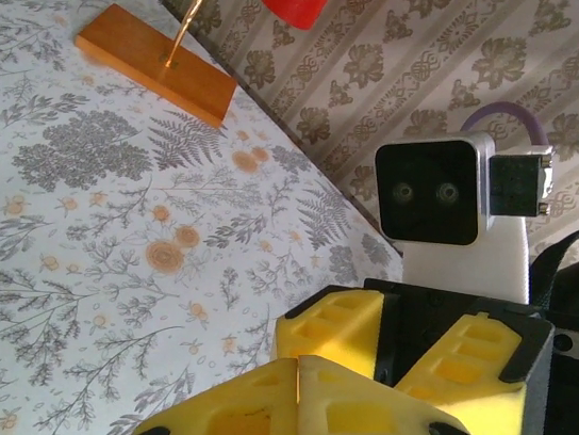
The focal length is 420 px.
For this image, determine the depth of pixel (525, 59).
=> It's about 55 centimetres away.
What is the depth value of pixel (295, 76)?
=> It's about 72 centimetres away.
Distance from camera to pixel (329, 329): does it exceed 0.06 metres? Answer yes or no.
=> Yes.
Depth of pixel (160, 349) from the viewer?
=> Around 38 centimetres.
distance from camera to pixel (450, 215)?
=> Maybe 16 centimetres.
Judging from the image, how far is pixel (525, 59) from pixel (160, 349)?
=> The distance is about 57 centimetres.
